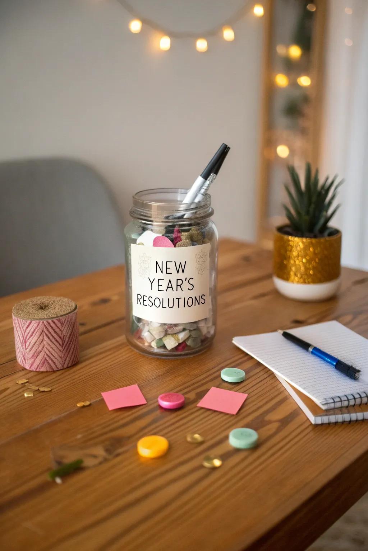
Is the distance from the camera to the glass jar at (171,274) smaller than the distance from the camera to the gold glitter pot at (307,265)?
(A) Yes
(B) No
(A) Yes
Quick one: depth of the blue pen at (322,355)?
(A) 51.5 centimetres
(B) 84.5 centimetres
(B) 84.5 centimetres
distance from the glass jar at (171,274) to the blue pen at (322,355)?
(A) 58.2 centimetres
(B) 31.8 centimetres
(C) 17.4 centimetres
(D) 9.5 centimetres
(C) 17.4 centimetres
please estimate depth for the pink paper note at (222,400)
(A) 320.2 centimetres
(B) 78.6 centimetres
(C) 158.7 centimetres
(B) 78.6 centimetres
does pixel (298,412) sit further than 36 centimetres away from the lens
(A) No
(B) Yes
(B) Yes
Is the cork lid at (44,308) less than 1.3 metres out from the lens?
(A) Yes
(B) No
(A) Yes
